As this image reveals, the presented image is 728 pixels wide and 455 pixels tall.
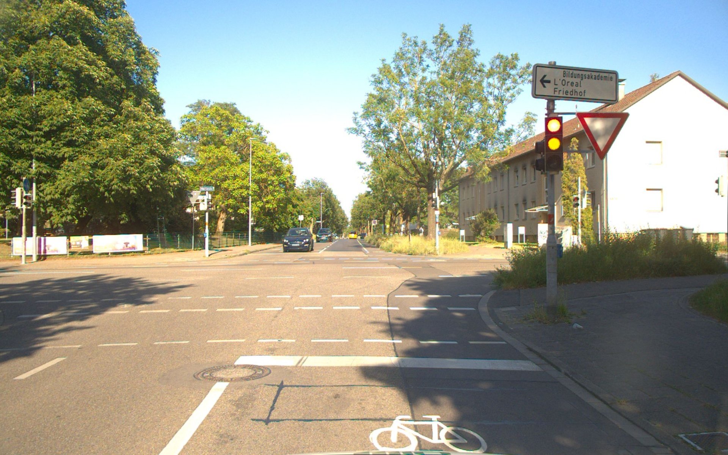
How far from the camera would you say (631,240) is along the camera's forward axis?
15432 millimetres

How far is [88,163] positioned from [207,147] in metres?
23.6

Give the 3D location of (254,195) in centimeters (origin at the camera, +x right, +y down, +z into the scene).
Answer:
(-987, -231, 5241)

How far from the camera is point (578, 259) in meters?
14.5

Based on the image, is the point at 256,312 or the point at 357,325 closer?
the point at 357,325

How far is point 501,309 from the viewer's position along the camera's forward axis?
11178 millimetres

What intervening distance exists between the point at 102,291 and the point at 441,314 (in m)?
9.10

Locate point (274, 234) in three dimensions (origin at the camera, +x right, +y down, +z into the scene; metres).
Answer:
(-10.97, 1.21, 70.46)

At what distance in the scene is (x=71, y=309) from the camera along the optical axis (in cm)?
1186

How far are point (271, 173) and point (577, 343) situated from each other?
46684 millimetres

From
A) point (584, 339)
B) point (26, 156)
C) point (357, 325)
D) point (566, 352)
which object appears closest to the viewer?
point (566, 352)

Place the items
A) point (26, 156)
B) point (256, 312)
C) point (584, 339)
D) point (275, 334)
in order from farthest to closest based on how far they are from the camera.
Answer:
1. point (26, 156)
2. point (256, 312)
3. point (275, 334)
4. point (584, 339)

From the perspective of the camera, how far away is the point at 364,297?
42.8ft

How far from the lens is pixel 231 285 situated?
52.3 feet

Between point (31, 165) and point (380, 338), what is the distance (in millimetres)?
27121

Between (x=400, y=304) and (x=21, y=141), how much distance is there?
2461 centimetres

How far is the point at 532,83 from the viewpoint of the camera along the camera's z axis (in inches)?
382

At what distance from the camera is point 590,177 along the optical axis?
39.2 m

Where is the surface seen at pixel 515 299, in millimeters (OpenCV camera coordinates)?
(2892, 1438, 12179)

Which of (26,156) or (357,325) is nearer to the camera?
(357,325)

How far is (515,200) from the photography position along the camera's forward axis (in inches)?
2104

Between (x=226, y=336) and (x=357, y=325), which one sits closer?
(x=226, y=336)

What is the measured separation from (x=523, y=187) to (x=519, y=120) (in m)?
15.3
